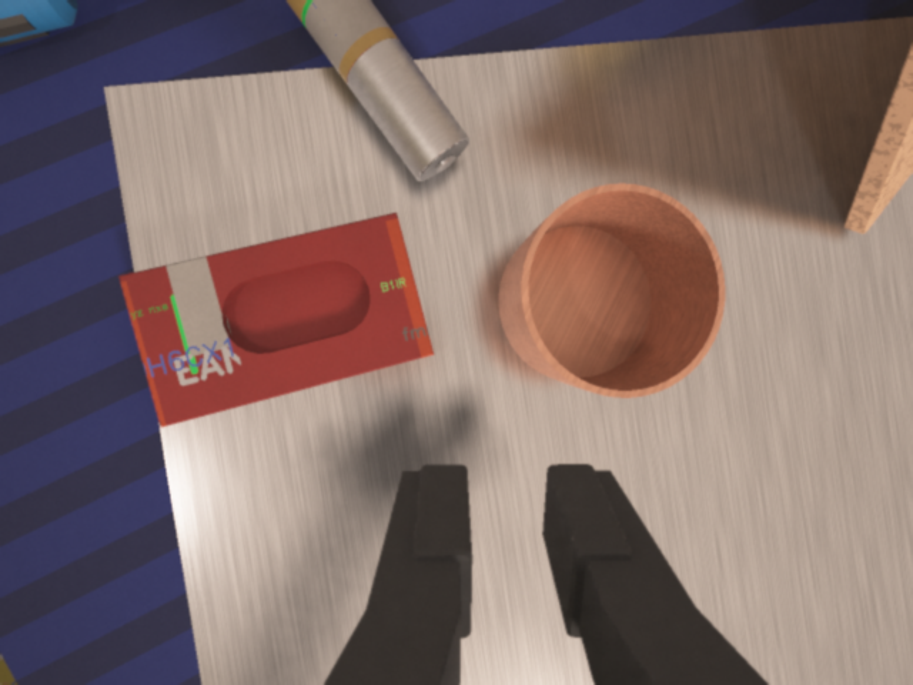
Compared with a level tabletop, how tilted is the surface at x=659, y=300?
Around 86 deg
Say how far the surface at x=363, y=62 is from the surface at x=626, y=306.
Around 10.1 cm
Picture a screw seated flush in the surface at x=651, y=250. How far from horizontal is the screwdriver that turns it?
Around 3 deg
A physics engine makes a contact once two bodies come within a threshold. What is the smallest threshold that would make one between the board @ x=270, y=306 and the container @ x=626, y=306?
Around 2.2 cm
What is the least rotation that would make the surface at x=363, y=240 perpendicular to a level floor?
Around 90 deg
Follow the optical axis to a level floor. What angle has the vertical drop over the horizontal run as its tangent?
Around 83 deg
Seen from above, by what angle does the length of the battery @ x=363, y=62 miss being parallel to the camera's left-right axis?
Around 53 deg
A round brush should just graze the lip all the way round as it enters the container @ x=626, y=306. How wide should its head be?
Around 4.9 cm
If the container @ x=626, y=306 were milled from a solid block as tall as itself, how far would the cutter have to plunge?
Around 3.1 cm
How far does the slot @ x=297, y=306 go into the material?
Around 0.4 cm
